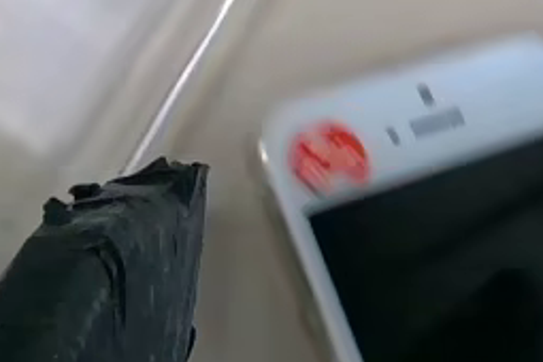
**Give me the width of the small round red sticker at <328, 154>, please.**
1.1cm

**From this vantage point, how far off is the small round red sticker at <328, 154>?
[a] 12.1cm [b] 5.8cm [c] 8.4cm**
[a]

